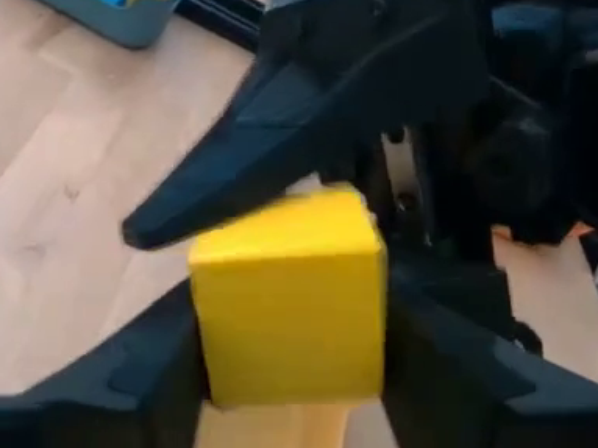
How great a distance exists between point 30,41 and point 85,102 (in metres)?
0.07

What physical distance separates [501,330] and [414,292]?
47 mm

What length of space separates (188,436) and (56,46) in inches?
15.40

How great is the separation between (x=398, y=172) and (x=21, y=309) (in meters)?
0.22

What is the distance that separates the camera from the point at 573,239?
0.62 metres

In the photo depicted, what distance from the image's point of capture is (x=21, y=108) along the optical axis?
33.0 cm

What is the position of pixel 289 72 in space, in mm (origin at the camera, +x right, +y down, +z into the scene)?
(-3, -36, 121)

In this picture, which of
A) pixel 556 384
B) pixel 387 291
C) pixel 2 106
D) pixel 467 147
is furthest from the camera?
pixel 2 106

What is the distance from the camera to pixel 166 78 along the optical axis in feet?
1.40

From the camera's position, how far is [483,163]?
13.6cm

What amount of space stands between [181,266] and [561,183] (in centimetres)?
24.0

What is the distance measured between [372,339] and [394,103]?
5.1cm

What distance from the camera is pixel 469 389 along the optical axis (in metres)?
0.07

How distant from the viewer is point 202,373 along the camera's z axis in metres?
0.09

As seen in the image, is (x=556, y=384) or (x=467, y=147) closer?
(x=556, y=384)

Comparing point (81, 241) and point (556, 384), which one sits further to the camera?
point (81, 241)

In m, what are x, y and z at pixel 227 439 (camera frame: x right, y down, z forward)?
(-0.040, 0.117, 0.273)

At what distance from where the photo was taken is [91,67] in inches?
15.29

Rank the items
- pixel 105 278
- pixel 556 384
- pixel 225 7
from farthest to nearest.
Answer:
pixel 225 7, pixel 105 278, pixel 556 384

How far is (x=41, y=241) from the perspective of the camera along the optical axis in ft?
0.93

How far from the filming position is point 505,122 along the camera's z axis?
132mm

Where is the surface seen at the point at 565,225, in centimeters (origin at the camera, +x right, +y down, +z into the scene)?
(7.1, 0.0, 14.3)

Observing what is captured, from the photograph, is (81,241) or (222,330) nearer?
(222,330)
